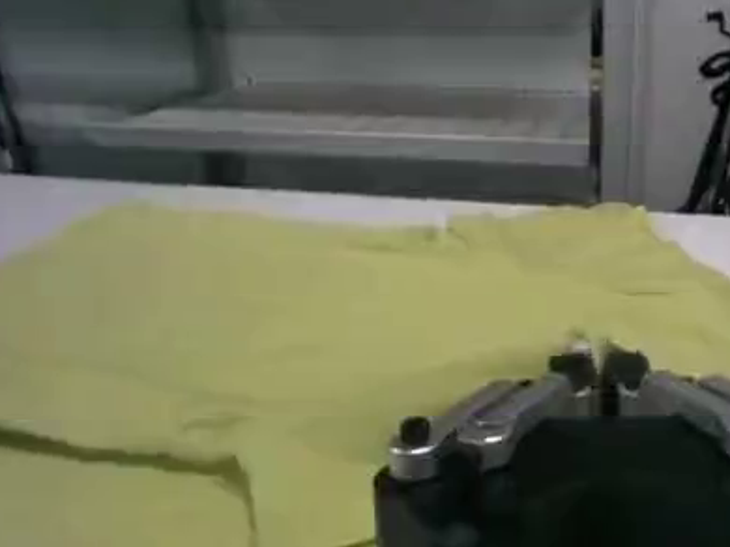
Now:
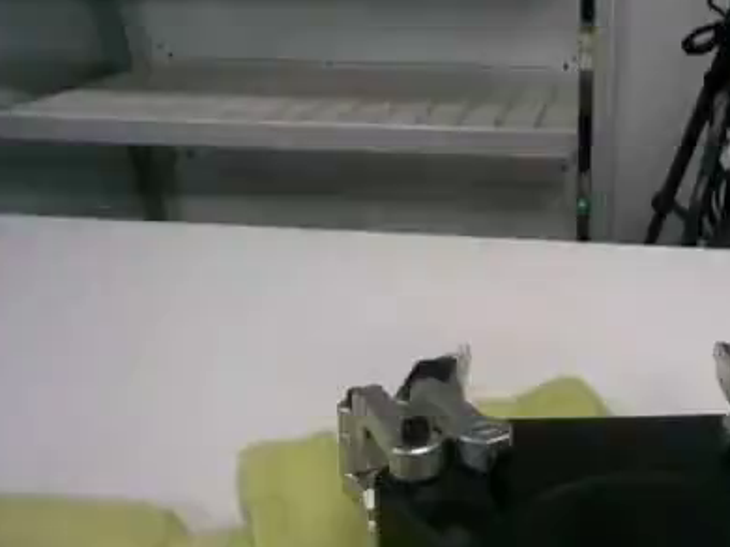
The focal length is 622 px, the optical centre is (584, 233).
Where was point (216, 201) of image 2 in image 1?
hidden
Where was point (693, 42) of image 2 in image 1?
[710, 66]
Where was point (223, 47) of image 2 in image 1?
[296, 72]
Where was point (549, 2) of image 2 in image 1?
[573, 29]
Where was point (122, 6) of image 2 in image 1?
[213, 36]
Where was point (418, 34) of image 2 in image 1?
[464, 60]
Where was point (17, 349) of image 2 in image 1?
[133, 262]
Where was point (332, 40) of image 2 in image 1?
[389, 65]
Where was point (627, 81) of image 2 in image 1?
[655, 104]
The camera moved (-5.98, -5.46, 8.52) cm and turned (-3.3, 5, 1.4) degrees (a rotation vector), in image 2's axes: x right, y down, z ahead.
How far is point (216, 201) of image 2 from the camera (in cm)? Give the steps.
Match in image 1: hidden, so can't triangulate
Depth ≈ 130.5 cm
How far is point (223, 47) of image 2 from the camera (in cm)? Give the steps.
Match in image 1: (296, 72)
Lens distortion: small
Corrected for the turn = (296, 72) rotated by (3.3, -5, -1.4) degrees = (217, 33)
Shift in y = 33 - 47 = -14 px
Pixels from centre = 33 - 233 = -200 px
Depth = (focal length * move down - pixels from centre * move ahead) / shift = (622 * (-5.46) - (-200) * 8.52) / (-14) = (-3396.12 - (-1704)) / (-14) = -1692.12 / (-14) = 120.9 cm
